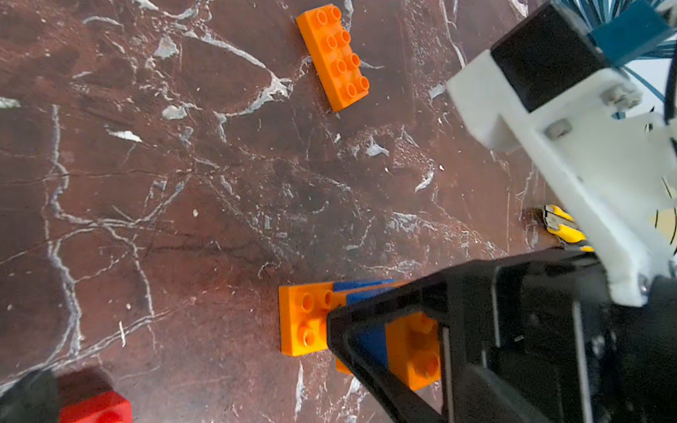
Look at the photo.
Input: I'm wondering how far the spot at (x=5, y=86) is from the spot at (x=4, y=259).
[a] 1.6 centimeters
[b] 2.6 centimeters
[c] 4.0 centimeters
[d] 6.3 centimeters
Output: d
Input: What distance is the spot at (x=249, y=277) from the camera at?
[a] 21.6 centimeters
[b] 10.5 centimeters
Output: a
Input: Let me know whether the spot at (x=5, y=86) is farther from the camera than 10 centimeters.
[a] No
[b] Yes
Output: b
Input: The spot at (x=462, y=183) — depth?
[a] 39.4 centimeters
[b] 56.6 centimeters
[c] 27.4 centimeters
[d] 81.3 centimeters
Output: a
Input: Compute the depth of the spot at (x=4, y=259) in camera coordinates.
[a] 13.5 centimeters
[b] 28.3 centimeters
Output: a
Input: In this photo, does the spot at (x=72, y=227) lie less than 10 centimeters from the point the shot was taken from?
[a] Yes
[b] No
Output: b
